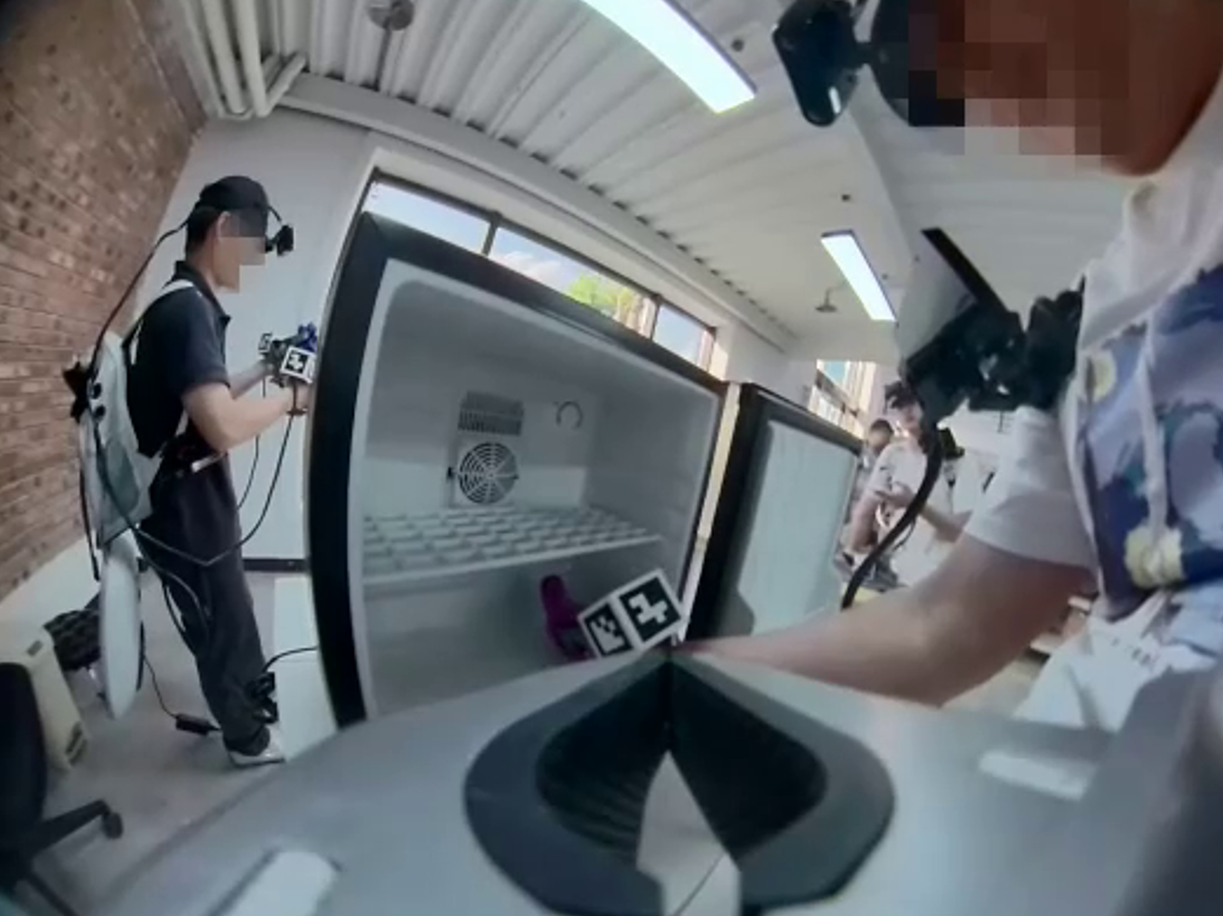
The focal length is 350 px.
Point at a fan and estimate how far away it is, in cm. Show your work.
Location: (484, 473)
Opposite edges: (454, 472), (517, 472)
Apparent span = 517 - 454 = 63 px
Real span: about 7.8 cm
Depth = focal length * real span / apparent span = 350 * 7.8 / 63 = 43.3 cm
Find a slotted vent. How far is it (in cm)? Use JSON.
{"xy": [484, 414], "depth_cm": 40.2}
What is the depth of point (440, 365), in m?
0.348
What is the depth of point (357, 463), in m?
0.149
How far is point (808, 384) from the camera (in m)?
4.139
